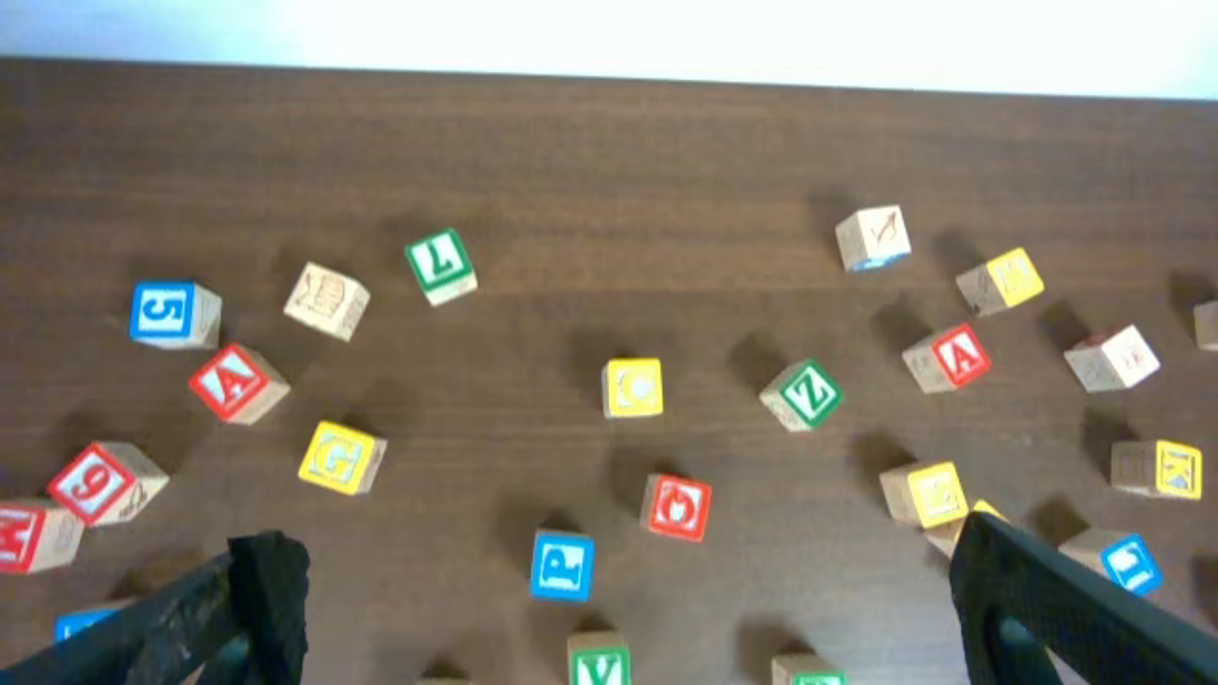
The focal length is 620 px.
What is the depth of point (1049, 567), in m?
0.07
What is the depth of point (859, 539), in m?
0.38
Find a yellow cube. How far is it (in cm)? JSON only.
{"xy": [632, 387], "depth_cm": 34.8}
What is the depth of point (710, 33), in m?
0.39
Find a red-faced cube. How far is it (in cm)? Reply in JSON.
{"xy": [674, 516], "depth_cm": 33.7}
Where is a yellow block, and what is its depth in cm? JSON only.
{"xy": [339, 448], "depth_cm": 32.5}
